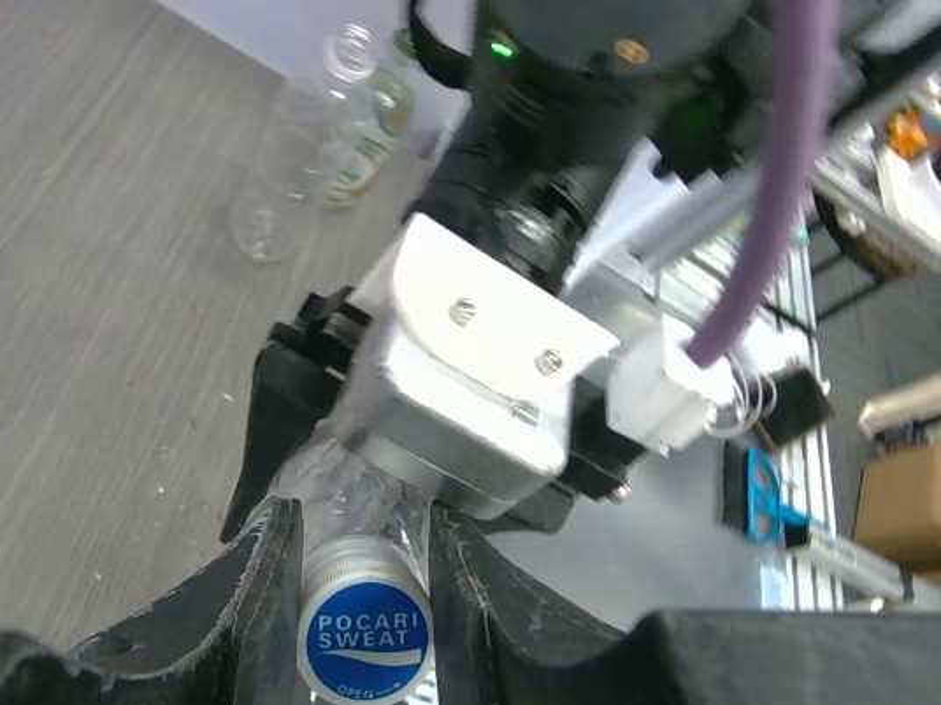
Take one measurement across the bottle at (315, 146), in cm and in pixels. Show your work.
True size: about 6.1 cm
Edges: (268, 123), (344, 160)
Size in pixels = sqrt((344 - 268)^2 + (160 - 123)^2) = 85 px
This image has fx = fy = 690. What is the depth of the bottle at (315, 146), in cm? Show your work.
Depth = focal length * true size / size in pixels = 690 * 6.1 / 85 = 49.5 cm
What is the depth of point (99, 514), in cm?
44.8
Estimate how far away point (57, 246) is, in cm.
50.4
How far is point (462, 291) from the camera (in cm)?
12.8
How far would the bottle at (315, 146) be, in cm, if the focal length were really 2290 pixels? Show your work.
Depth = focal length * true size / size in pixels = 2290 * 6.1 / 85 = 164.3 cm
